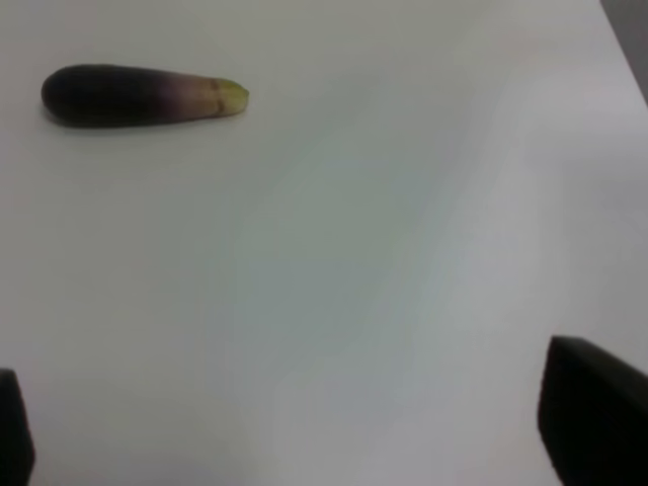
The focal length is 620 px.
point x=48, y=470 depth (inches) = 14
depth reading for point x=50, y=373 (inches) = 15
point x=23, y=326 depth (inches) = 16
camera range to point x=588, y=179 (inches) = 19
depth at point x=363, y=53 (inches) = 22
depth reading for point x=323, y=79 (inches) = 21
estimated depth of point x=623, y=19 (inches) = 26
